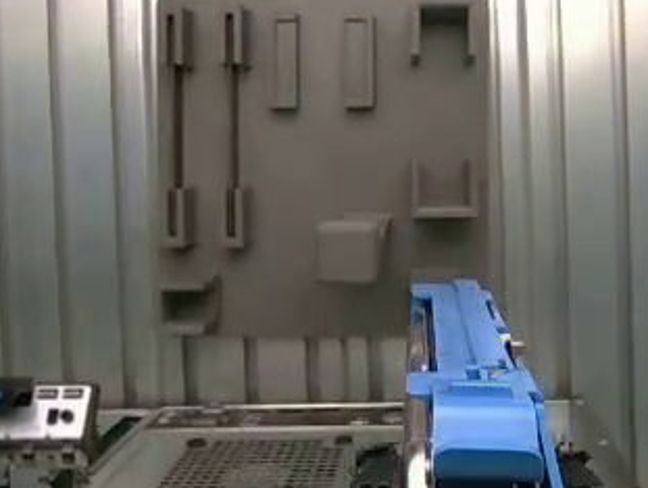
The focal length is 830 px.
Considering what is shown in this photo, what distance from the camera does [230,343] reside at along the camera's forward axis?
1.780 feet

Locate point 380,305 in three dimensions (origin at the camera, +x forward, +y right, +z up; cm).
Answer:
(52.2, 3.6, -3.8)

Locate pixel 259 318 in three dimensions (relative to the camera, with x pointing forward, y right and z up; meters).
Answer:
(0.531, -0.039, -0.046)

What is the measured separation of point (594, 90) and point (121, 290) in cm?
32.7

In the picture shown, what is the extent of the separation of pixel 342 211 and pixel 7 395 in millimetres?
211

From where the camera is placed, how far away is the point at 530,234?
511 mm

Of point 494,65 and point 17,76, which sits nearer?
point 494,65

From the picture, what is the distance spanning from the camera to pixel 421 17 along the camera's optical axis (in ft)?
1.595

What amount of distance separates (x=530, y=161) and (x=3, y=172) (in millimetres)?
338

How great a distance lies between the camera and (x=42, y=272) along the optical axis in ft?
1.821

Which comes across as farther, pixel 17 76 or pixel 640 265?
pixel 17 76

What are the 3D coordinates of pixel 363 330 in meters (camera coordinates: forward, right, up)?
(0.525, 0.026, -0.054)

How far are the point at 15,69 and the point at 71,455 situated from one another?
254mm

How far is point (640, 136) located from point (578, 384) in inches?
6.35

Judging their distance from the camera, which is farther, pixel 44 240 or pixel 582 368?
pixel 44 240

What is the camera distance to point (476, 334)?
0.663 ft

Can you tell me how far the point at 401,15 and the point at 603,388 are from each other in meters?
0.266

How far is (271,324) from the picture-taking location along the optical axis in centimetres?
53.1

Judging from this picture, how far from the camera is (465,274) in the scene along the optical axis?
501 mm

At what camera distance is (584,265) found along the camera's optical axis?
50.9 cm

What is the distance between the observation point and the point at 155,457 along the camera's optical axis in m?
0.455
